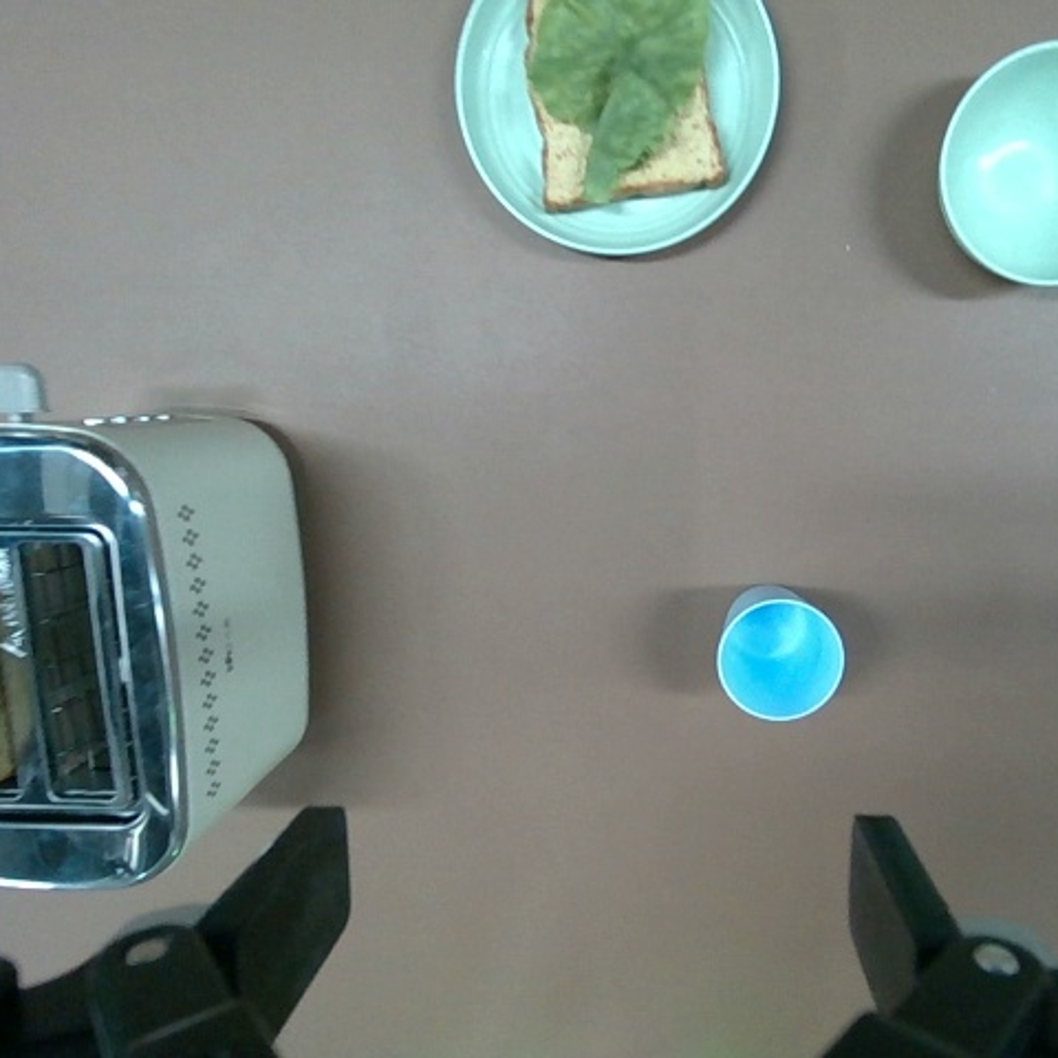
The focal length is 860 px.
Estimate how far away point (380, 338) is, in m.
0.575
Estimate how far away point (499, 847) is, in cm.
63.8
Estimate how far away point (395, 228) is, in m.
0.562
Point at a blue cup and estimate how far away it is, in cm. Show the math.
Location: (776, 651)
Endpoints: (719, 653), (843, 653)
Span in the image = 843 − 719 = 124 px
Actual span ≈ 8.3 cm
Distance = focal length × actual span ÷ span in the image = 860 × 8.3 ÷ 124 = 57.6 cm
